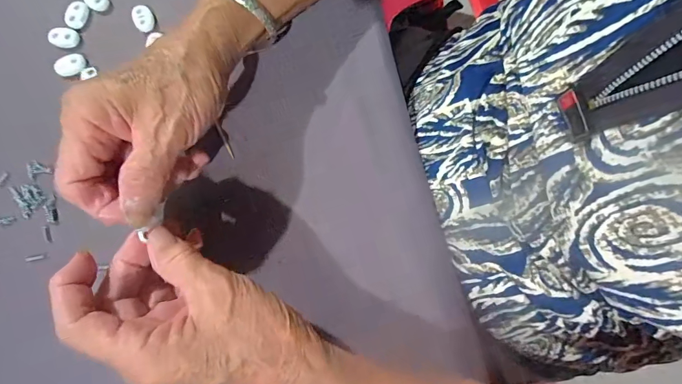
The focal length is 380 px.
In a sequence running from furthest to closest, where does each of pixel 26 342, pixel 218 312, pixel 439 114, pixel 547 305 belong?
pixel 26 342, pixel 439 114, pixel 547 305, pixel 218 312

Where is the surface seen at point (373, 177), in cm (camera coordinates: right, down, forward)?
(2.6, -1.2, 30.3)

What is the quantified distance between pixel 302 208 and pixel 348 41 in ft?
0.461

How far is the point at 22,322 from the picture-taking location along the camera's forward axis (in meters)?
1.518

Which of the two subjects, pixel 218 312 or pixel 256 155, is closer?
pixel 218 312

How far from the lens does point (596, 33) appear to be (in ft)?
0.606

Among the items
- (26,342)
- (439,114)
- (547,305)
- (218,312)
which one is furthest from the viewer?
(26,342)

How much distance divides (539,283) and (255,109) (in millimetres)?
237

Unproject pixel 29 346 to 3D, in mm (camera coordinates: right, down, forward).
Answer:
(-1210, 600, 1490)

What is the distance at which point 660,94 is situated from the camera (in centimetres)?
16.1

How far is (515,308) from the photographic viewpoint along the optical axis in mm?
287

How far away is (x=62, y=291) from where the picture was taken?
18.5cm

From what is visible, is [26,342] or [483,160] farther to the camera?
[26,342]

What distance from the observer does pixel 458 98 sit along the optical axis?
0.931 feet

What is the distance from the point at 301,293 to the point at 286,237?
4.1 cm

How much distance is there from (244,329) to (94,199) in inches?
4.28

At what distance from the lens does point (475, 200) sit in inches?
10.61

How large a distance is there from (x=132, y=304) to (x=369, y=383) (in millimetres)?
136

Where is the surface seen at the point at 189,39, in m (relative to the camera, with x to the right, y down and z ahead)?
(-0.084, -0.084, 0.214)

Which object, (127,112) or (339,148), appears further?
(339,148)

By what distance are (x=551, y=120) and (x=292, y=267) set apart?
0.186 meters

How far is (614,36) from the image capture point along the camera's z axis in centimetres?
17.8

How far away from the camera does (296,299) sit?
0.862 feet
